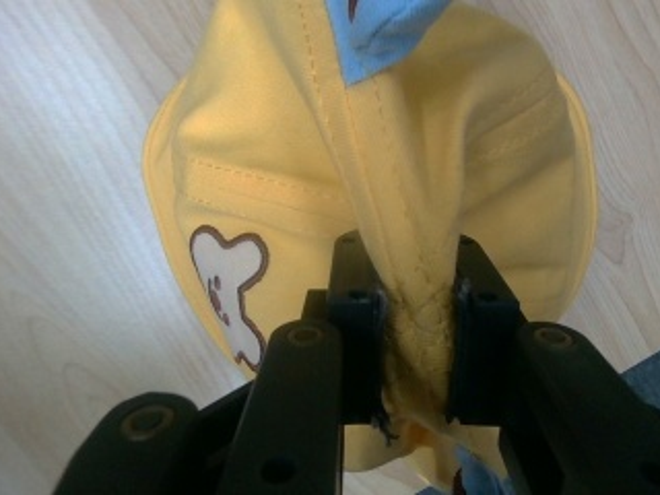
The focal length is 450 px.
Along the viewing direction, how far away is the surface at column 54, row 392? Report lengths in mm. 243 millimetres
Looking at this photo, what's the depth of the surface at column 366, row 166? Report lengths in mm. 80 millimetres
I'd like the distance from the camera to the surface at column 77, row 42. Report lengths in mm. 217 millimetres
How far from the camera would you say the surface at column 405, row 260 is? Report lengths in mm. 83 millimetres
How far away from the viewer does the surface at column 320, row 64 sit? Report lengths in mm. 79 millimetres
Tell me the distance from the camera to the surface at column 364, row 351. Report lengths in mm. 80 millimetres
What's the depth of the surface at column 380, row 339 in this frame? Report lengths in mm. 83 millimetres
